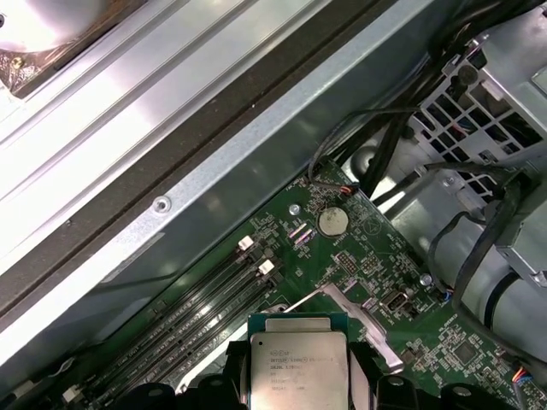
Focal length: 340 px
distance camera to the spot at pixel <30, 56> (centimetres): 27.3
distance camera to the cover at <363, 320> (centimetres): 17.9
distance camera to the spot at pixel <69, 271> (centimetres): 8.9
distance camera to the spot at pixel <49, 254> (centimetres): 8.8
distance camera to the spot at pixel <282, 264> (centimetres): 23.3
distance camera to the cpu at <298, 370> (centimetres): 14.6
